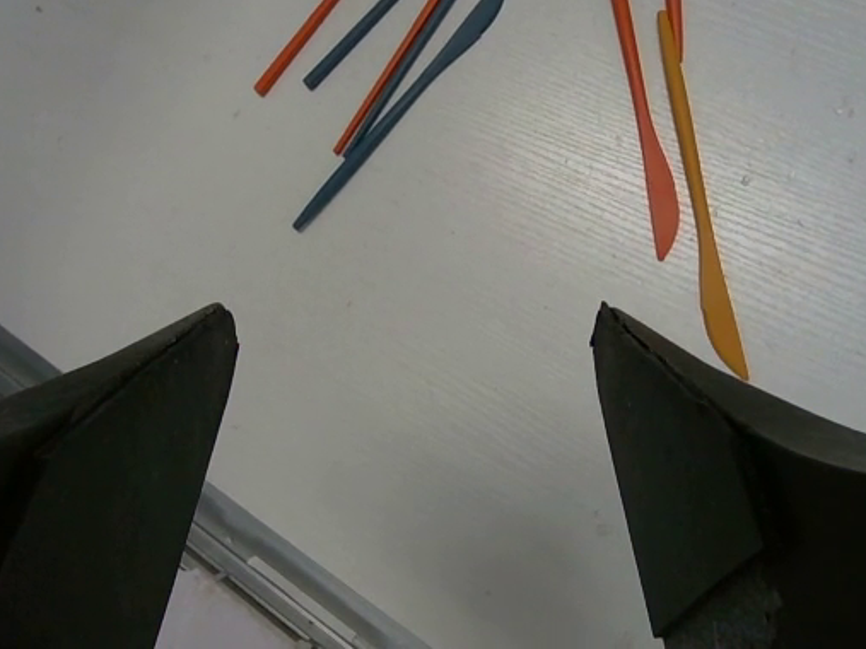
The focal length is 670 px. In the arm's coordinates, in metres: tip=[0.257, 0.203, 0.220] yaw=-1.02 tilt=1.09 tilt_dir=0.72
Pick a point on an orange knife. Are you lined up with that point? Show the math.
Orange knife: at (697, 181)
Spot straight below the gripper: (551, 351)
Offset right in the picture ~ 0.075 m
Offset up in the picture ~ 0.083 m
Picture right, in the arm's axes = (cos(yaw), sin(yaw)) = (cos(-1.02), sin(-1.02)) = (0.523, -0.852)
Picture up, in the arm's axes = (-sin(yaw), cos(yaw)) = (0.852, 0.523)
Move = offset right * picture right + offset up * picture up = 0.075 * (0.523, -0.852) + 0.083 * (0.852, 0.523) = (0.110, -0.020) m
Target = tip + move = (0.257, 0.203) + (0.110, -0.020) = (0.367, 0.183) m
Distance to move = sqrt(0.110**2 + (-0.020)**2) = 0.112 m
Lined up (within 0.02 m)? 0.112 >= 0.02, so no
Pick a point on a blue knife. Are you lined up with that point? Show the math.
Blue knife: at (407, 93)
Spot straight below the gripper: (551, 351)
Offset right in the picture ~ -0.077 m
Offset up in the picture ~ 0.146 m
Picture right, in the arm's axes = (cos(yaw), sin(yaw)) = (cos(-1.02), sin(-1.02)) = (0.523, -0.852)
Picture up, in the arm's axes = (-sin(yaw), cos(yaw)) = (0.852, 0.523)
Move = offset right * picture right + offset up * picture up = -0.077 * (0.523, -0.852) + 0.146 * (0.852, 0.523) = (0.084, 0.142) m
Target = tip + move = (0.257, 0.203) + (0.084, 0.142) = (0.341, 0.345) m
Distance to move = sqrt(0.084**2 + 0.142**2) = 0.165 m
Lined up (within 0.02 m)? 0.165 >= 0.02, so no
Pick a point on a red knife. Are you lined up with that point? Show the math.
Red knife: at (637, 87)
Spot straight below the gripper: (551, 351)
Offset right in the picture ~ 0.050 m
Offset up in the picture ~ 0.135 m
Picture right, in the arm's axes = (cos(yaw), sin(yaw)) = (cos(-1.02), sin(-1.02)) = (0.523, -0.852)
Picture up, in the arm's axes = (-sin(yaw), cos(yaw)) = (0.852, 0.523)
Move = offset right * picture right + offset up * picture up = 0.050 * (0.523, -0.852) + 0.135 * (0.852, 0.523) = (0.141, 0.028) m
Target = tip + move = (0.257, 0.203) + (0.141, 0.028) = (0.398, 0.231) m
Distance to move = sqrt(0.141**2 + 0.028**2) = 0.144 m
Lined up (within 0.02 m)? 0.144 >= 0.02, so no
